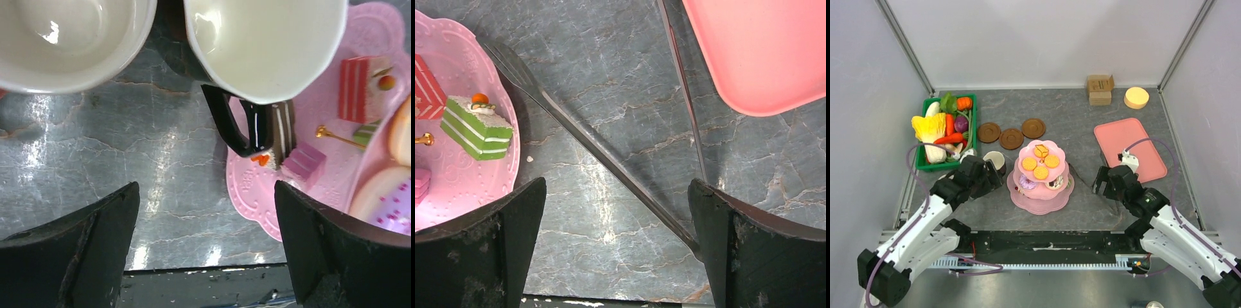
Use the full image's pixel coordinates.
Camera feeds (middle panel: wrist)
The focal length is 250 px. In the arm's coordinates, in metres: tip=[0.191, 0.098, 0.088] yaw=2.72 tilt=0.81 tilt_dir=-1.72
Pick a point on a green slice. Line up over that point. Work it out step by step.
Green slice: pixel (476, 125)
Where the gripper would land: (640, 165)
Error right in the image ~ -0.133 m
Error up in the image ~ 0.036 m
Image right, in the arm's axes = (cos(yaw), sin(yaw)) = (cos(2.72), sin(2.72)) = (-0.912, 0.409)
Image up, in the arm's axes = (-sin(yaw), cos(yaw)) = (-0.409, -0.912)
Move = error right * image right + error up * image up = -0.133 * (-0.912, 0.409) + 0.036 * (-0.409, -0.912) = (0.107, -0.087) m
New position = tip + move = (0.191, 0.098) + (0.107, -0.087) = (0.298, 0.011) m
Length of the move = sqrt(0.107**2 + (-0.087)**2) = 0.138 m
Lined up to begin with (within 0.02 m)? 0.138 >= 0.02, so no
